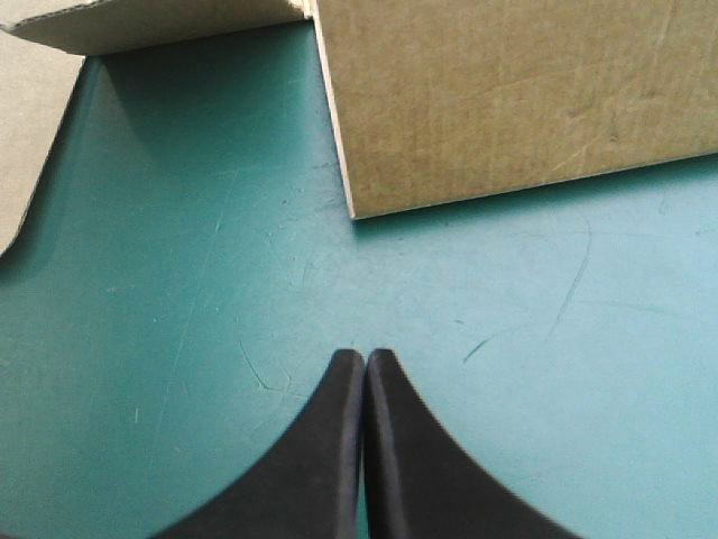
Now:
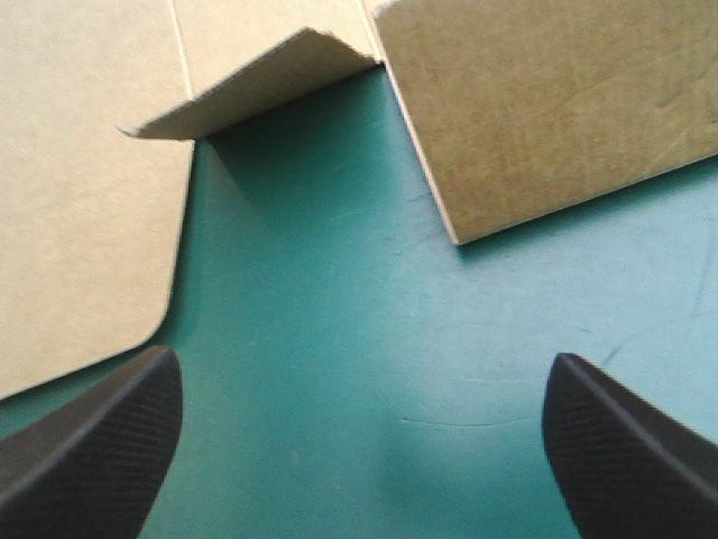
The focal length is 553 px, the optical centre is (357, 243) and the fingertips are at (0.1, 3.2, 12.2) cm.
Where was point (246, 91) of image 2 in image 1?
[155, 11]
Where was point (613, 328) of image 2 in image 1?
[483, 322]
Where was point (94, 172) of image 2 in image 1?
out of view
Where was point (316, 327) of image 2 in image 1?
[188, 282]
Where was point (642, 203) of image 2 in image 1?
[534, 208]
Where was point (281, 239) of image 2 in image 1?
[165, 183]
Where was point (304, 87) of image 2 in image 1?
[223, 24]
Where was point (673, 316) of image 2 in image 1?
[539, 318]
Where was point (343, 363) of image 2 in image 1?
[211, 323]
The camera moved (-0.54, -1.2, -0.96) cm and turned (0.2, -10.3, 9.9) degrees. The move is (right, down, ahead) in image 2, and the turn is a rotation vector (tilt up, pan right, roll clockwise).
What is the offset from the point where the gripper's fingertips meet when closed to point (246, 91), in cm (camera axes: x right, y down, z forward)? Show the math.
Match in image 1: (155, 11)
Lens distortion: small
Without the rotation = (155, 11) rotated by (-0.2, 10.3, -9.9) degrees = (228, 53)
Disparity in y = 53 - 91 = -38 px
Pixels from centre = 53 - 243 = -190 px
Depth = (focal length * move down - pixels from centre * move ahead) / disparity = (553 * (-1.2) - (-190) * (-0.96)) / (-38) = (-663.6 - 182.4) / (-38) = -846 / (-38) = 22.3 cm
Right of the camera = (x - centre x) * depth / focal length = (246 - 357) * 22.3 / 553 = -4.5 cm
Down from the camera = (y - centre y) * depth / focal length = (91 - 243) * 22.3 / 553 = -6.1 cm
Offset = (right, down, depth) - fingertips = (-4.5, -6.1, 22.3) - (0.1, 3.2, 12.2) = (-4.6, -9.3, 10.1) cm
Would closing now pinch that exact spot? no
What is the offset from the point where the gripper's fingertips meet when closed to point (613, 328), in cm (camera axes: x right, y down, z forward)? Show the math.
Match in image 1: (483, 322)
Lens distortion: small
Without the rotation = (483, 322) rotated by (-0.2, 10.3, -9.9) degrees = (606, 296)
Disparity in y = 296 - 328 = -32 px
Pixels from centre = 296 - 243 = 53 px
Depth = (focal length * move down - pixels from centre * move ahead) / disparity = (553 * (-1.2) - 53 * (-0.96)) / (-32) = (-663.6 - (-50.88)) / (-32) = -612.72 / (-32) = 19.1 cm
Right of the camera = (x - centre x) * depth / focal length = (613 - 357) * 19.1 / 553 = 8.8 cm
Down from the camera = (y - centre y) * depth / focal length = (328 - 243) * 19.1 / 553 = 2.9 cm
Offset = (right, down, depth) - fingertips = (8.8, 2.9, 19.1) - (0.1, 3.2, 12.2) = (8.7, -0.3, 6.9) cm
Would closing now pinch that exact spot? no
